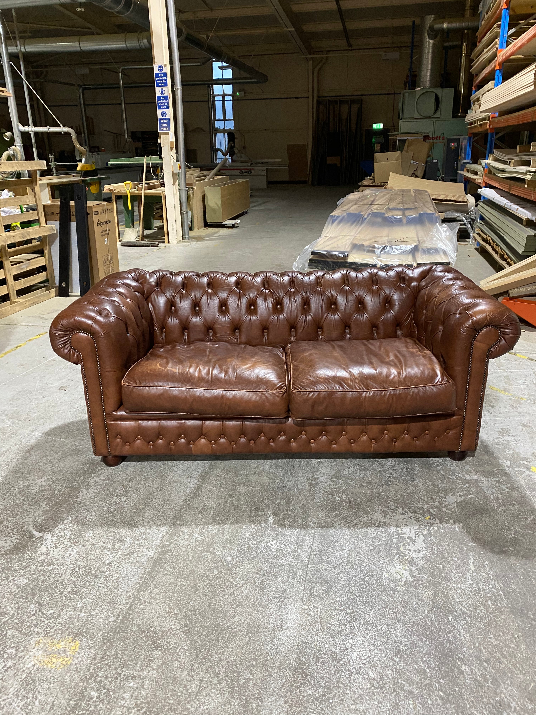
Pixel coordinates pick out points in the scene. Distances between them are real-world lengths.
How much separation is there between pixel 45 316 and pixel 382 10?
11917mm

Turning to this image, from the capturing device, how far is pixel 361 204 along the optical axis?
5090mm

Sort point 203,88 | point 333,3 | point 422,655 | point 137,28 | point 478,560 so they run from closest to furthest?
point 422,655
point 478,560
point 333,3
point 137,28
point 203,88

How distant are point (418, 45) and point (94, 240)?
1412 cm

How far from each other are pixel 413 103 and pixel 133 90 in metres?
11.6

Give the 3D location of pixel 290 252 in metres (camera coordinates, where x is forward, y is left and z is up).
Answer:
(6.71, -0.30, 1.39)

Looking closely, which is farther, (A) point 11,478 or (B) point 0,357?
(B) point 0,357

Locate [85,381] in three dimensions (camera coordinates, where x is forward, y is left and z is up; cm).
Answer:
(213, 77, -10)

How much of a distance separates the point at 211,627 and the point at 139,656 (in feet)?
0.70

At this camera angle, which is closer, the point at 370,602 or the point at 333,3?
the point at 370,602

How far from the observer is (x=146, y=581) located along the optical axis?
1678 millimetres

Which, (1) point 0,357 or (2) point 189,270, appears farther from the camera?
(2) point 189,270

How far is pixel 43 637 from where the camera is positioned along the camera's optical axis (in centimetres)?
148

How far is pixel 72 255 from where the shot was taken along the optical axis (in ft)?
16.6

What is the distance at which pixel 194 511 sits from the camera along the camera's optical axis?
2021 mm

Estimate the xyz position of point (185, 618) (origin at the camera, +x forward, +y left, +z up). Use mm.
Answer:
(1537, 251, -793)

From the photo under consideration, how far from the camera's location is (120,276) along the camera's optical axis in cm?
261

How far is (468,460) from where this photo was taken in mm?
2336

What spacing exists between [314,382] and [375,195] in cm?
414

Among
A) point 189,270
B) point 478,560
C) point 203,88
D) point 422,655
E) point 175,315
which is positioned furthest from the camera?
point 203,88

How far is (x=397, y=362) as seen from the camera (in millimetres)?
2164

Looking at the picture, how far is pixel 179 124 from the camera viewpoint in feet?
23.6

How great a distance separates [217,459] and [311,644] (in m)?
1.06
